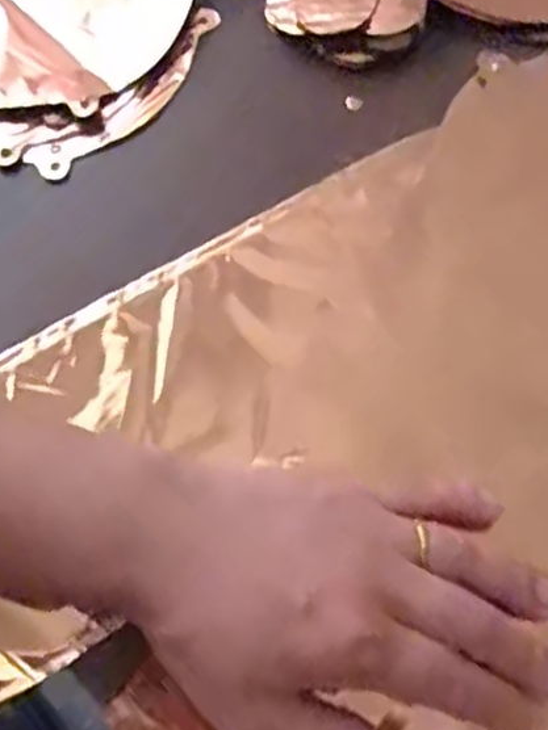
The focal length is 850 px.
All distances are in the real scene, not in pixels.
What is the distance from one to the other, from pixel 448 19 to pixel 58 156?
0.673ft

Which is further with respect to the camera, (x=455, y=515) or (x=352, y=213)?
(x=352, y=213)

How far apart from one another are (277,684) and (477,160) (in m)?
0.242

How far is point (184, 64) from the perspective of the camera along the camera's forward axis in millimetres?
409

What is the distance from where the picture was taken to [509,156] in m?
0.393

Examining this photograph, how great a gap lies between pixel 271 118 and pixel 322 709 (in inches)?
10.21

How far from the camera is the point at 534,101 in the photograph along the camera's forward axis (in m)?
0.401

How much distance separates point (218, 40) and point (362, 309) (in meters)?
0.161

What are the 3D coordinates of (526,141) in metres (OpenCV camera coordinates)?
(0.120, -0.107, 0.395)

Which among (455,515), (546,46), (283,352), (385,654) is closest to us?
(385,654)

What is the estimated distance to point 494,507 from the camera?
0.336m

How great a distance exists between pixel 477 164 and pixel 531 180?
0.026 metres

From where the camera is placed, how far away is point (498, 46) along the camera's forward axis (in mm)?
409

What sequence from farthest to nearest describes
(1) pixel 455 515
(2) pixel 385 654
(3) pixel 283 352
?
(3) pixel 283 352 > (1) pixel 455 515 > (2) pixel 385 654

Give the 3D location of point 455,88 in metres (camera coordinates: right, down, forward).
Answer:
(0.090, -0.137, 0.407)

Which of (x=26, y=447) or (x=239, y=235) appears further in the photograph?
(x=239, y=235)

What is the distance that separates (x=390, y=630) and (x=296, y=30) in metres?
0.278

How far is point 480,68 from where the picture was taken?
406mm

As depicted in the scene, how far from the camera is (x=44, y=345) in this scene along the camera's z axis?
1.186ft

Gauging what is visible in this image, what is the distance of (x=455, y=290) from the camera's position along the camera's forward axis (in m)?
0.378

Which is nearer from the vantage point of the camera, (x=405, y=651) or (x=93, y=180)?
(x=405, y=651)

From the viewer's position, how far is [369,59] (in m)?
0.407

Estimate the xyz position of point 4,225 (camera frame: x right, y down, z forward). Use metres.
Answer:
(-0.128, -0.066, 0.392)
